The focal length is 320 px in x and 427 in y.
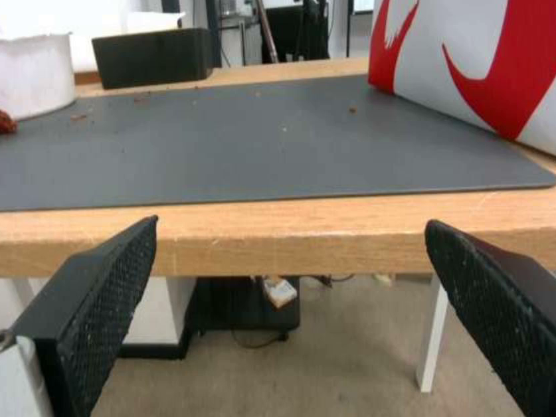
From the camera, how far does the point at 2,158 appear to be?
0.347 m

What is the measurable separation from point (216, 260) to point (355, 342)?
108.7 centimetres

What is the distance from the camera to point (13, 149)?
0.367 m

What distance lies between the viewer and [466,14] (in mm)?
279

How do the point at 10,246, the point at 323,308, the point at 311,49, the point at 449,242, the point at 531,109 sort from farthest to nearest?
1. the point at 311,49
2. the point at 323,308
3. the point at 531,109
4. the point at 10,246
5. the point at 449,242

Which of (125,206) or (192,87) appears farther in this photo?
(192,87)

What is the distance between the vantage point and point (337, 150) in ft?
0.923

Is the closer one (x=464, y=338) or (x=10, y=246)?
(x=10, y=246)

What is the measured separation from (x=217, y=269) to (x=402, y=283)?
135.5 cm

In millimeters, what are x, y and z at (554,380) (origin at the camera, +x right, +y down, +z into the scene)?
(58, 27, 70)

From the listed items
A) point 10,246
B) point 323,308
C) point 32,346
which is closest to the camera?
point 32,346

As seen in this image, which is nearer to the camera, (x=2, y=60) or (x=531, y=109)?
(x=531, y=109)

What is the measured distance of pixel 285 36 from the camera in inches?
104.09

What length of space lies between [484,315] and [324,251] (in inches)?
3.83

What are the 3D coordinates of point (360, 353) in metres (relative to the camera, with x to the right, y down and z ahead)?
(0.288, 0.382, 1.142)

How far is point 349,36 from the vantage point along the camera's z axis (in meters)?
2.520

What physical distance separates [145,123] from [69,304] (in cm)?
37.7

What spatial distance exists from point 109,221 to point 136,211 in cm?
1.8

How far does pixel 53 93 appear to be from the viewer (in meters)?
0.515

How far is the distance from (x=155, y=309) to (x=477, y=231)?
1089mm

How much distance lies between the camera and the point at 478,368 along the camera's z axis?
107.7cm

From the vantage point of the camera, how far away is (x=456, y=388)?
1027mm

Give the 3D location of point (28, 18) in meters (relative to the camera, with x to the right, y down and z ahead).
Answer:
(-0.634, -0.364, 0.795)
